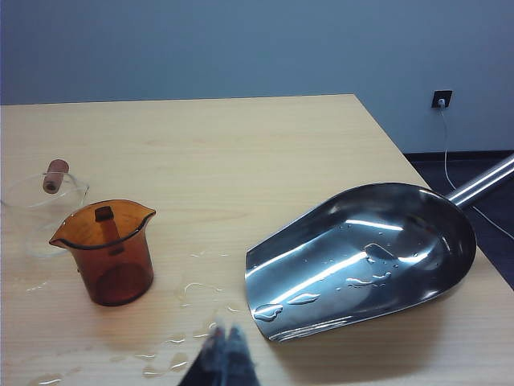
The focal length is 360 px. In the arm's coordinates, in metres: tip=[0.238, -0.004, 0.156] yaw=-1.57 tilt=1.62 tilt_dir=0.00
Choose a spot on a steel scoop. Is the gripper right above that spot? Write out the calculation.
Steel scoop: at (381, 248)
Going straight down, the gripper lands: below the image
Offset right in the image ~ 0.093 m
Offset up in the image ~ 0.158 m
Image right, in the arm's axes = (cos(yaw), sin(yaw)) = (cos(-1.57), sin(-1.57)) = (0.001, -1.000)
Image up, in the arm's axes = (-sin(yaw), cos(yaw)) = (1.000, 0.001)
Move = offset right * image right + offset up * image up = 0.093 * (0.001, -1.000) + 0.158 * (1.000, 0.001) = (0.158, -0.093) m
Goal = tip + move = (0.238, -0.004) + (0.158, -0.093) = (0.396, -0.097) m
Distance to move = sqrt(0.158**2 + (-0.093)**2) = 0.183 m
Lined up (within 0.02 m)? 0.183 >= 0.02, so no
